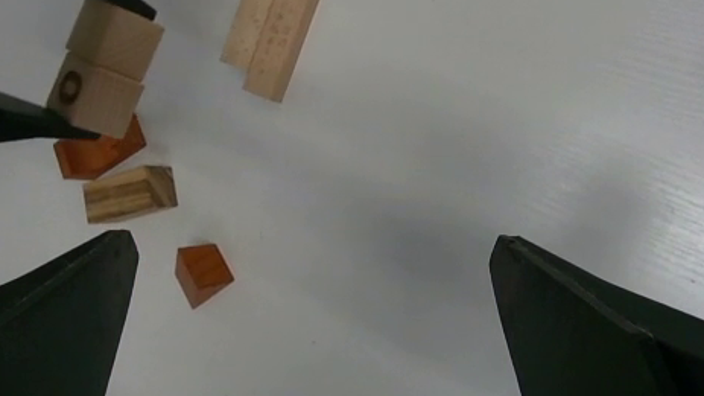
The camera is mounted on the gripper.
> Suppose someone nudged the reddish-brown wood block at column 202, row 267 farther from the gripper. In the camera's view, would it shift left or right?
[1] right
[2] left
[2] left
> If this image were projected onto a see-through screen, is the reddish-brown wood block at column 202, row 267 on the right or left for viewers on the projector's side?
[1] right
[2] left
[2] left
